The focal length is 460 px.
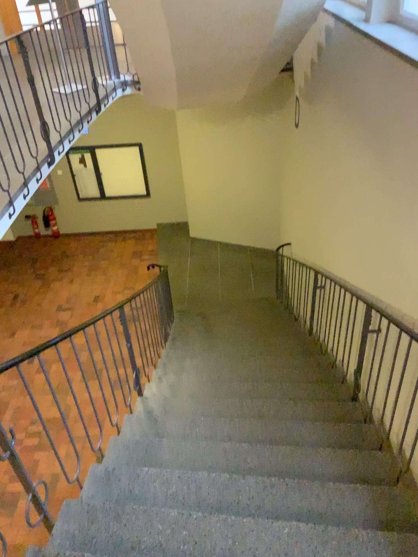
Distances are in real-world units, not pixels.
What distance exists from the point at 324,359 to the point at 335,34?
281 cm

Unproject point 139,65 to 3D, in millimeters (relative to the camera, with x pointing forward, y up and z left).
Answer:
(4137, 1867, 619)

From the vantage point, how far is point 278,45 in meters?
3.75

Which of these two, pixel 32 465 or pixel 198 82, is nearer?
pixel 32 465

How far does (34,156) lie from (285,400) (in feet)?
8.69

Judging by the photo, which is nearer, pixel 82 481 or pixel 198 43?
pixel 82 481

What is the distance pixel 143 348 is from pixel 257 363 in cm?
107

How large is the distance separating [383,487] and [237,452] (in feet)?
2.54

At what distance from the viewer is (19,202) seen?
3369 mm

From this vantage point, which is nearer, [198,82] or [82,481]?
[82,481]

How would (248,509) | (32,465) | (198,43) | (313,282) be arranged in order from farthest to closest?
1. (313,282)
2. (198,43)
3. (248,509)
4. (32,465)

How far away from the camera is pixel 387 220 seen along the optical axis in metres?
2.74

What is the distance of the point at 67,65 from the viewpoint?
4262 mm

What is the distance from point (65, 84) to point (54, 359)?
9.94ft

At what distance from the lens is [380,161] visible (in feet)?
9.27

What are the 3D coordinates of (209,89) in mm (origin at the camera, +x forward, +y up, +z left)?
(4758, 1899, -10)

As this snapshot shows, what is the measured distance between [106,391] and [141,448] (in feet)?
1.29

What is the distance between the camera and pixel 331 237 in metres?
4.23

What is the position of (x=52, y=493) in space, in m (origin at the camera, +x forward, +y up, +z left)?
(2.01, -0.97, 0.68)

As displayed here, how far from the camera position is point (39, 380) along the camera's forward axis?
2.01 metres

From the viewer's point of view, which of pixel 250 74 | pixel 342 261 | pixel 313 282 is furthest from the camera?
pixel 313 282

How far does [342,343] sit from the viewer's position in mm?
3773

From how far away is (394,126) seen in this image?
8.54 ft
